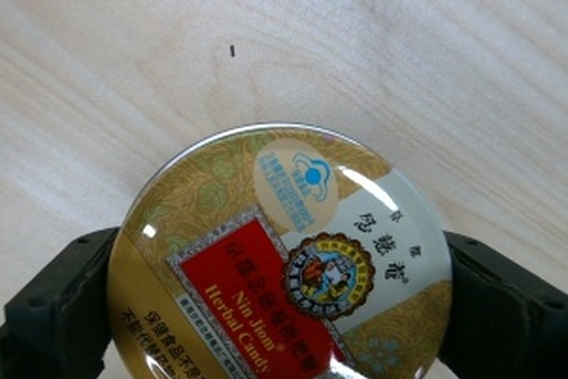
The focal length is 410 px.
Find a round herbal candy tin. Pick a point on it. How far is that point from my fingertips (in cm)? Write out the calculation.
Where the fingertips would meet: at (265, 249), depth ≈ 11.2 cm
Round herbal candy tin: at (280, 268), depth ≈ 6.8 cm
Ahead = object depth − fingertip depth = 6.8 − 11.2 = -4.4 cm
Right of the fingertips ≈ -0.1 cm
Down from the fingertips ≈ 0.1 cm
Straight-line distance = √(ahead² + right² + down²) = √((-4.4)² + (-0.1)² + 0.1²) = 4.4 cm
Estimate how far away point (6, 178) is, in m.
0.127
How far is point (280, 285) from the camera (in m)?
0.068
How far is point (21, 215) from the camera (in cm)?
12.9
